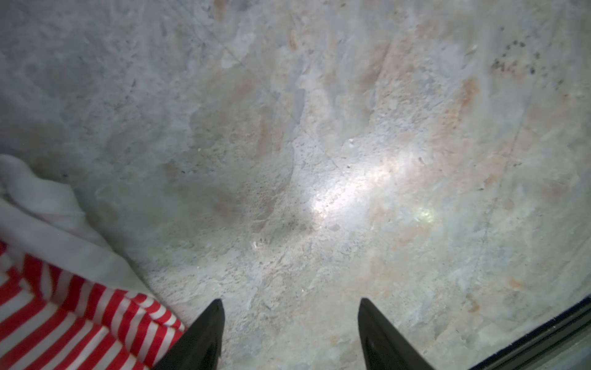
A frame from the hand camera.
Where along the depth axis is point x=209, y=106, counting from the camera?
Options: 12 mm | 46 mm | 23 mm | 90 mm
90 mm
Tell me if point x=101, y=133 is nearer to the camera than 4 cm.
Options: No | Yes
No
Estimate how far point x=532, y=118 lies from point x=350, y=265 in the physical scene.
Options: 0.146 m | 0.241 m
0.146 m
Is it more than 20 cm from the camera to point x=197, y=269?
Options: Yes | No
No
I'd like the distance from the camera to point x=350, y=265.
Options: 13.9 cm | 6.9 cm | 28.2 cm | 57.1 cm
13.9 cm
